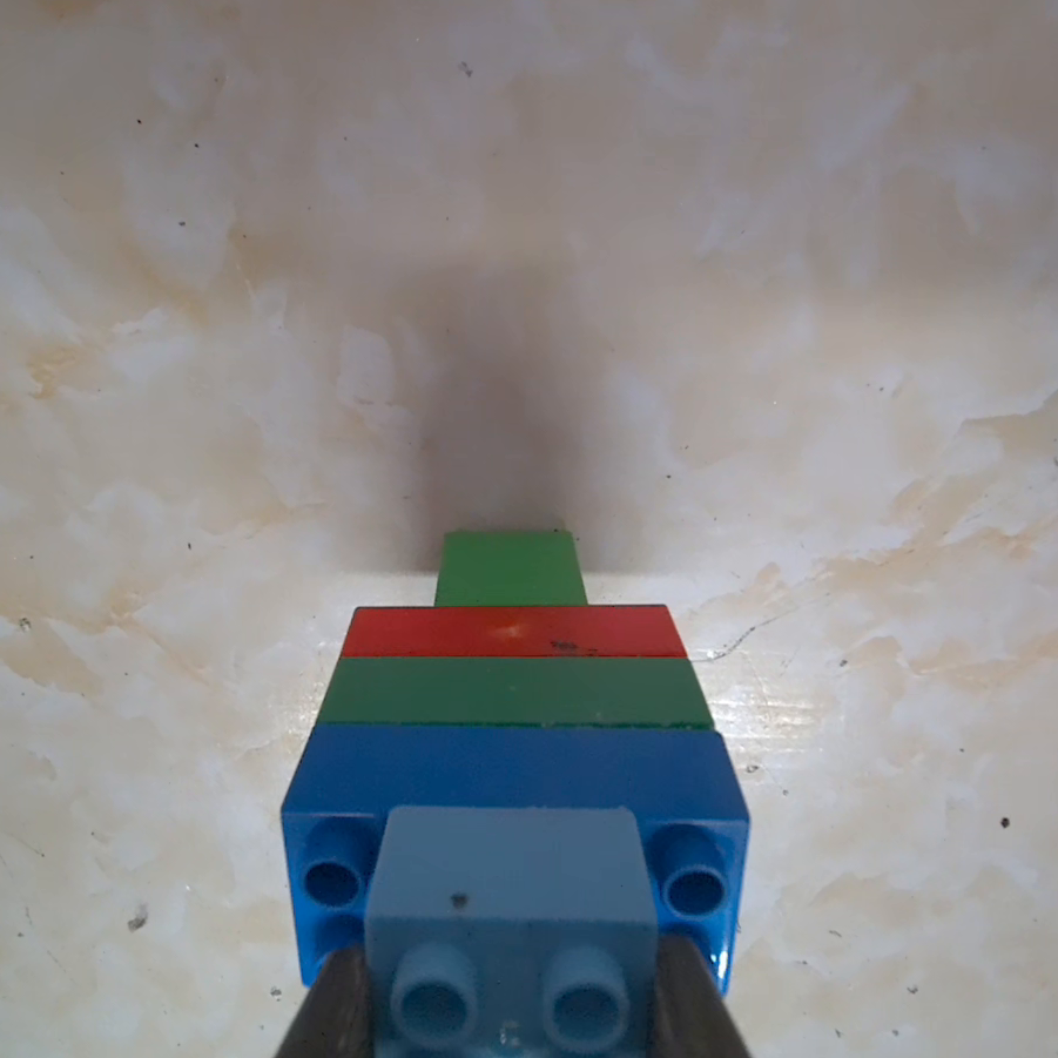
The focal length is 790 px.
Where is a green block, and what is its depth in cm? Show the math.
Pixel: (498, 566)
Endpoints: (439, 568), (579, 568)
Apparent size = 579 − 439 = 140 px
Physical size ≈ 3.2 cm
Depth = focal length × physical size ÷ apparent size = 790 × 3.2 ÷ 140 = 18.1 cm
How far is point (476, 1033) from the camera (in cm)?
8.4
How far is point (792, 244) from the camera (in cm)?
18.0
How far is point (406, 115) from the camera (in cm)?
17.2
